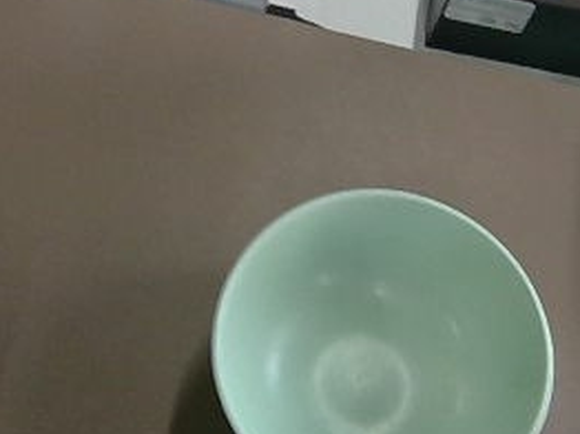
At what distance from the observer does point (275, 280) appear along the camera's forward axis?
17.80 inches

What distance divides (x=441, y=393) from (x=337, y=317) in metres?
0.058

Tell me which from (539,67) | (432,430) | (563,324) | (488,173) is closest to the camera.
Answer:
(432,430)

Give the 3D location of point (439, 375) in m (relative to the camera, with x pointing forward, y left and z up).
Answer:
(0.454, -0.066, -0.070)

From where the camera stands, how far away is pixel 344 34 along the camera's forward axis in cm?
56.6

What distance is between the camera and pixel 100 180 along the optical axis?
0.498 metres

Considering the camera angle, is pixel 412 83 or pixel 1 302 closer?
pixel 1 302

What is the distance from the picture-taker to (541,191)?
0.533 metres

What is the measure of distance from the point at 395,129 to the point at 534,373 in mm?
166

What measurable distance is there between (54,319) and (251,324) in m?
0.087

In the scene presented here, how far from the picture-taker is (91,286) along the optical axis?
47.0 cm

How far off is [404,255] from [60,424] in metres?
0.163

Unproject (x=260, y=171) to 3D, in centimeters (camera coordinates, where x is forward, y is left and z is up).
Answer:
(51.3, 1.5, 2.3)

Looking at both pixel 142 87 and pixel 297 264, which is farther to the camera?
pixel 142 87

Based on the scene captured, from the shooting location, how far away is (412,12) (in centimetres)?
62.7

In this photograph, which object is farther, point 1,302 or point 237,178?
point 237,178

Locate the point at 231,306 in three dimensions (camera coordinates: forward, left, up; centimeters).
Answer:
(43.5, 2.4, -3.8)

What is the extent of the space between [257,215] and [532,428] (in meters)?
0.168

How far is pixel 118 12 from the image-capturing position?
0.551m

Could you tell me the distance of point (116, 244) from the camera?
0.482 m

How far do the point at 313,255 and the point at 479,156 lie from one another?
0.130 meters

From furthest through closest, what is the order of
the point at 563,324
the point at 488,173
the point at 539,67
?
the point at 539,67 → the point at 488,173 → the point at 563,324

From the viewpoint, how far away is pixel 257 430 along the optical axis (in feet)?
1.375
